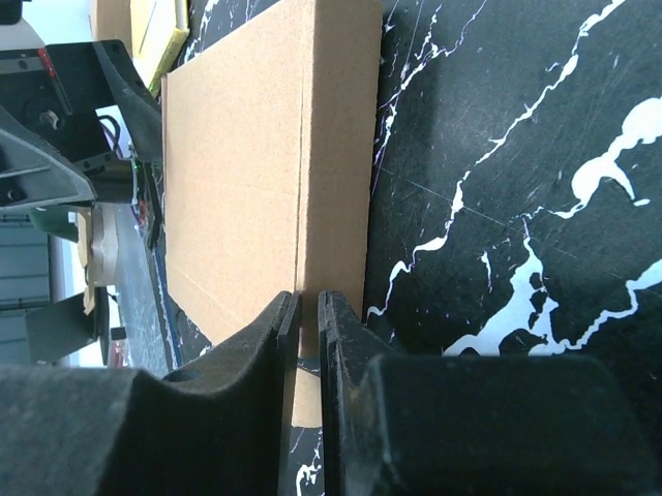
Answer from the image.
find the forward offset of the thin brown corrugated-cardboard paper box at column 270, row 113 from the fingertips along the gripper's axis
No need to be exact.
Roughly 2 inches ahead of the tips.
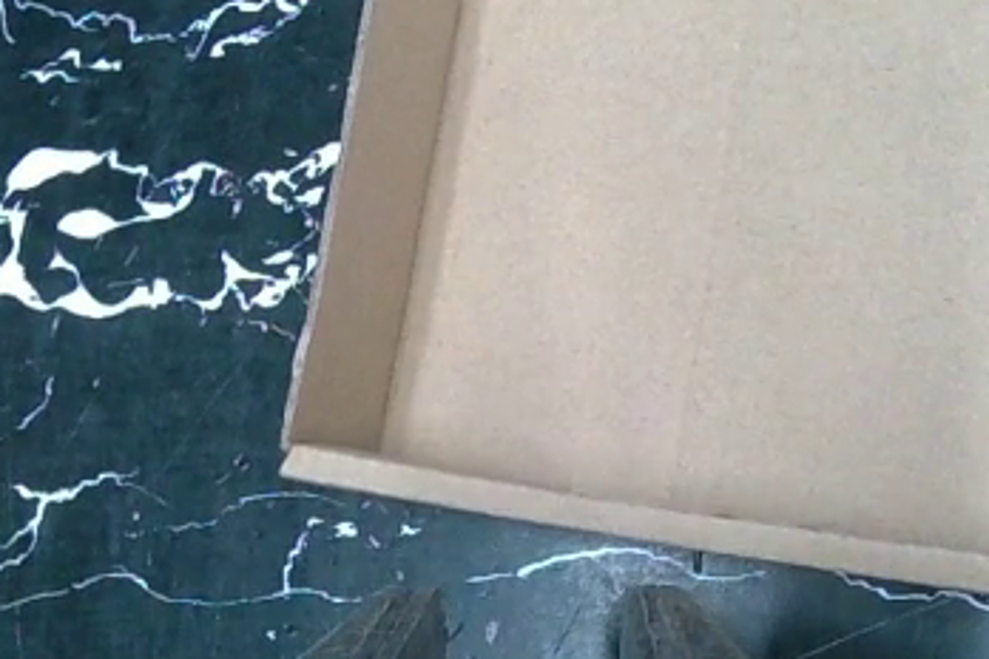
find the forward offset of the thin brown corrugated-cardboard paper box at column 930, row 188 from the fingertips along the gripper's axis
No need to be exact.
Roughly 3 inches ahead of the tips.
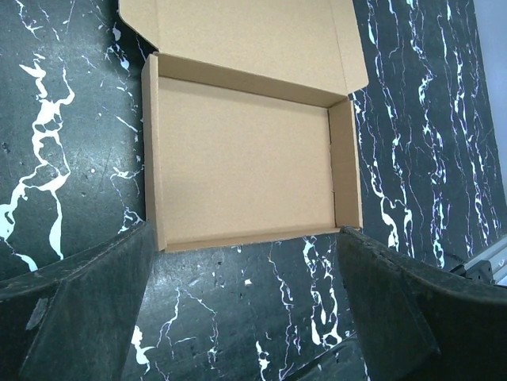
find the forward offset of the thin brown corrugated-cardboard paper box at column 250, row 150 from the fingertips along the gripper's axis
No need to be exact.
Roughly 5 inches ahead of the tips.
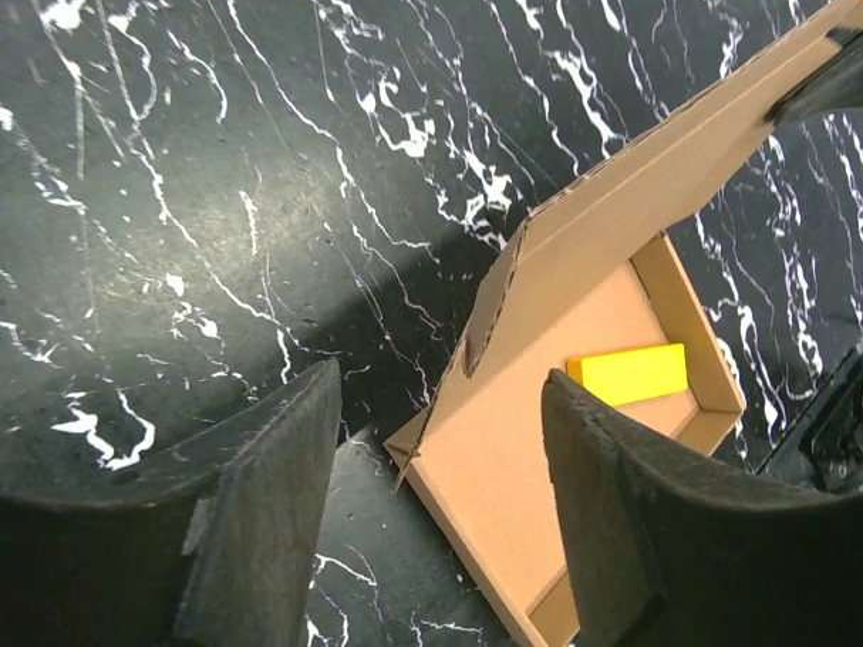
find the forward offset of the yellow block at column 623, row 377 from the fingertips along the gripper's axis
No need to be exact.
Roughly 4 inches ahead of the tips.
